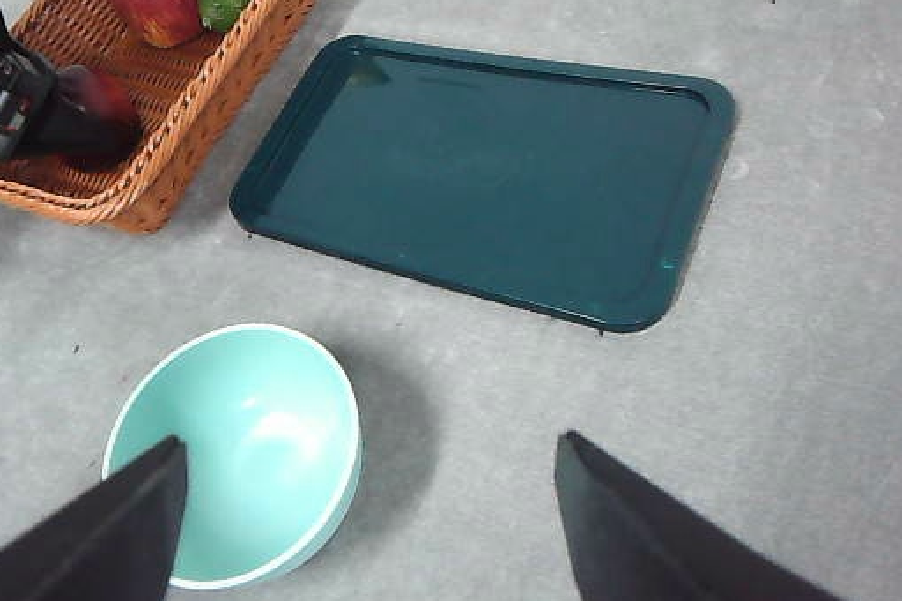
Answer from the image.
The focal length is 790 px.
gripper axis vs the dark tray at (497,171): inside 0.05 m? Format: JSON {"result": false}
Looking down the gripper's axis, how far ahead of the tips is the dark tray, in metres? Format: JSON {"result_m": 0.337}
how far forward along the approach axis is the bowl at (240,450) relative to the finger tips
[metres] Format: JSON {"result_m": 0.243}
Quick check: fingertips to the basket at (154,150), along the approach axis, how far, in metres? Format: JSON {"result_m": 0.344}
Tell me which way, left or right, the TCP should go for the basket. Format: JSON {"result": "left"}
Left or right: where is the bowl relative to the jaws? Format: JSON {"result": "left"}
